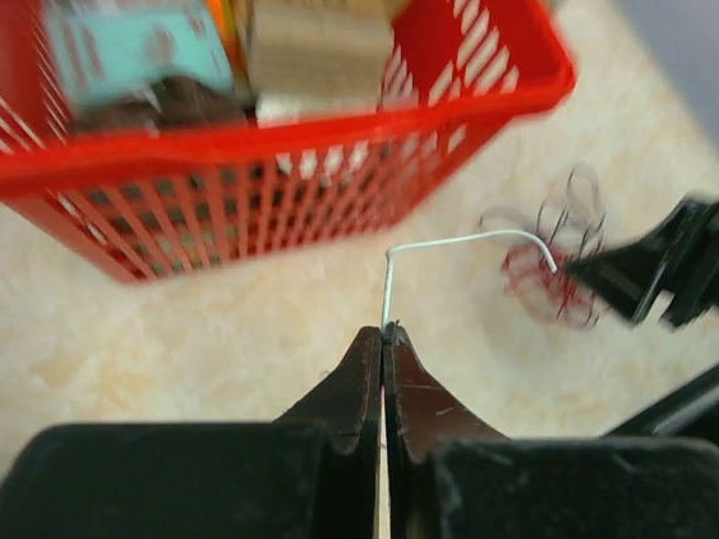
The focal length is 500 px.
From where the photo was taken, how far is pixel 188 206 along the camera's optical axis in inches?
11.46

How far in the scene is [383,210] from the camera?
0.411 metres

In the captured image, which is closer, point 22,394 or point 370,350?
point 370,350

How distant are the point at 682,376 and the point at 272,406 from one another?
0.417 m

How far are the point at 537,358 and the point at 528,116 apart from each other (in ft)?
0.888

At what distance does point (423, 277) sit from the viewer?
0.478 metres

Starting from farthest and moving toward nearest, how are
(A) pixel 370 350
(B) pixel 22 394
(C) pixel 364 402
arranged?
1. (B) pixel 22 394
2. (A) pixel 370 350
3. (C) pixel 364 402

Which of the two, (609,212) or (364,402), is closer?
(364,402)

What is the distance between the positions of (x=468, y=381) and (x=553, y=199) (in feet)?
0.765

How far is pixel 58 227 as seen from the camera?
10.69 inches

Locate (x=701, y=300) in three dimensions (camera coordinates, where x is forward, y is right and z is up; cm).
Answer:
(33.2, 23.7, -2.2)

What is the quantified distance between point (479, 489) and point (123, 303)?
1.418 ft

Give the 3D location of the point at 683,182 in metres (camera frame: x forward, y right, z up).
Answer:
(0.599, 0.403, 0.109)

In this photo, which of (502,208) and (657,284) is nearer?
(657,284)

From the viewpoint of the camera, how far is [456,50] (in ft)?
1.137

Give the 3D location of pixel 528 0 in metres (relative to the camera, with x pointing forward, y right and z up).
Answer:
(0.284, 0.098, 0.156)

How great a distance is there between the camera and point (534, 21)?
0.925 ft

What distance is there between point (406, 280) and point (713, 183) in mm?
443

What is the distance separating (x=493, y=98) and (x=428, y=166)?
98 mm

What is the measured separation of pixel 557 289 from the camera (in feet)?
1.653

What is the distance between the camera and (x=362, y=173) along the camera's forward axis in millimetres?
317

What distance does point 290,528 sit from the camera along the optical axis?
3.2 cm

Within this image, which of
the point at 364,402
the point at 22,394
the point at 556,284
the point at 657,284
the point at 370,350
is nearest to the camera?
the point at 364,402
